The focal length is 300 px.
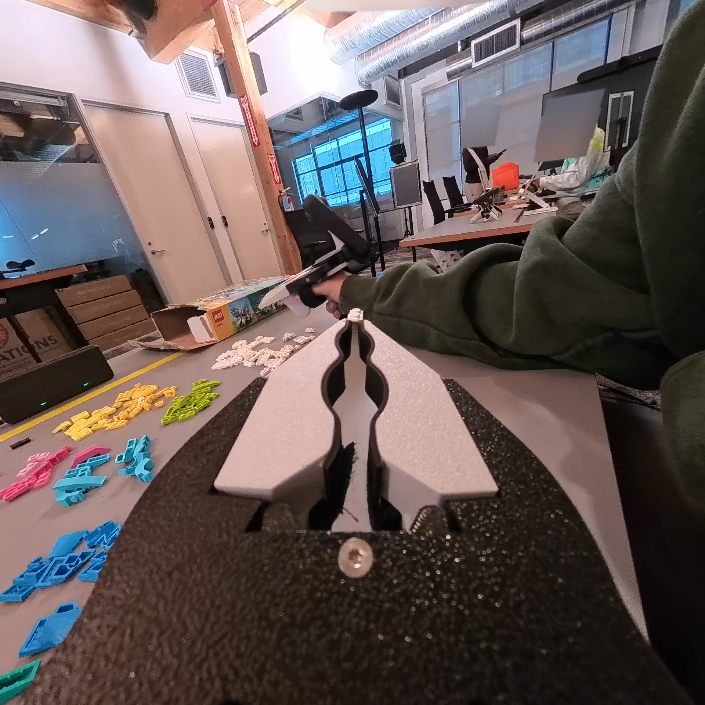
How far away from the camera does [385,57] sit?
168.26 inches

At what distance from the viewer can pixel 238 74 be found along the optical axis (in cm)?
299.7

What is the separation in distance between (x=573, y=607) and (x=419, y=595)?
24 mm

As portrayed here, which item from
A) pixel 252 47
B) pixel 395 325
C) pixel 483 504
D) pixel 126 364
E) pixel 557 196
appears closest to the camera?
pixel 483 504

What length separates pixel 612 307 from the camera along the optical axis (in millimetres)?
224

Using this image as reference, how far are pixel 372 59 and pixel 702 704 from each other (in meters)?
6.14

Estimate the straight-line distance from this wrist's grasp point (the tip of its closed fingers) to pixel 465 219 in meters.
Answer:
2.46

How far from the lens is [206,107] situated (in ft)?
13.16

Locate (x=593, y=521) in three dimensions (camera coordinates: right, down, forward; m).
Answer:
(0.122, 0.086, 0.150)

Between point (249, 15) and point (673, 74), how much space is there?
581.1 cm

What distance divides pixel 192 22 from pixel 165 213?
1.90 m

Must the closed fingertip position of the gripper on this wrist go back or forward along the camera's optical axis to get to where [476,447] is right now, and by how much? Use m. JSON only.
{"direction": "back", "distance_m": 0.079}

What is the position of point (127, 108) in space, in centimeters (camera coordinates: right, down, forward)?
(-247.8, -268.8, 325.3)

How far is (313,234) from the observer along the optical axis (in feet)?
9.05

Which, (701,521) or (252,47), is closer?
(701,521)

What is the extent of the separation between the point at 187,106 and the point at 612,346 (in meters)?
5.29

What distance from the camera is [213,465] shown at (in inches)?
2.70

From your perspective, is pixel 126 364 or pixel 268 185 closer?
pixel 126 364

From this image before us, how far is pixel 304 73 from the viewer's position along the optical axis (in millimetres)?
4059

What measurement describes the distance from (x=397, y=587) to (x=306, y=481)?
2.8 cm

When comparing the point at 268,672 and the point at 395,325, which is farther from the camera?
the point at 395,325

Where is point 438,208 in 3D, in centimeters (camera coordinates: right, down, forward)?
(92.4, -154.9, 318.7)

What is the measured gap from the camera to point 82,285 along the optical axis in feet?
10.22

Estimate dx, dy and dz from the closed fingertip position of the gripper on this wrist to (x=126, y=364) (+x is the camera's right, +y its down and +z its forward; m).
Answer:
(-0.407, 0.036, 0.381)

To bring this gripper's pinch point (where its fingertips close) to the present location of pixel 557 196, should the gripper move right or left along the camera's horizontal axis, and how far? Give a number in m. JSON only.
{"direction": "right", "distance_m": 1.465}

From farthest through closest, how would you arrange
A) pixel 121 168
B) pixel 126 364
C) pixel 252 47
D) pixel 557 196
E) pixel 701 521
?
pixel 252 47
pixel 121 168
pixel 557 196
pixel 126 364
pixel 701 521

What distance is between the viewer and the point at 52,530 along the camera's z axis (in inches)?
8.41
